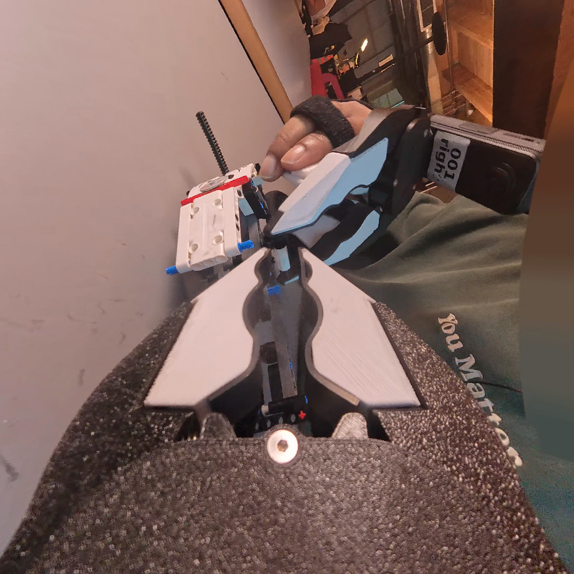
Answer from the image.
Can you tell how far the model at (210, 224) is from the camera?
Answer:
About 16.6 centimetres
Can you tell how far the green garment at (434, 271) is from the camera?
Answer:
About 29.5 centimetres
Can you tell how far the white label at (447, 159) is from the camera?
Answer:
About 19.8 centimetres
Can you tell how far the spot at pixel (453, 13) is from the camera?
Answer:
About 450.1 centimetres
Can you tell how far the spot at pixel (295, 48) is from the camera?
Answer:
About 82.4 centimetres
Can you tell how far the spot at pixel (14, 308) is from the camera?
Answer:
About 11.7 centimetres
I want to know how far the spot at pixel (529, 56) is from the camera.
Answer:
About 290.6 centimetres
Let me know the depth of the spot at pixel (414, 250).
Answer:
About 32.2 centimetres
